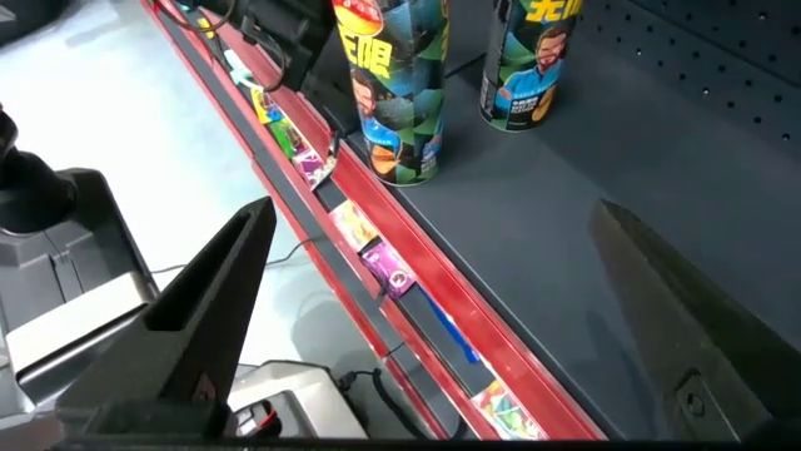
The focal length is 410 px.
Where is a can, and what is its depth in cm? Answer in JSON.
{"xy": [532, 24], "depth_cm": 28.4}
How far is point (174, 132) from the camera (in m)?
1.72
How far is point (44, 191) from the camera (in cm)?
50.7
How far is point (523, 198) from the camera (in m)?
0.34
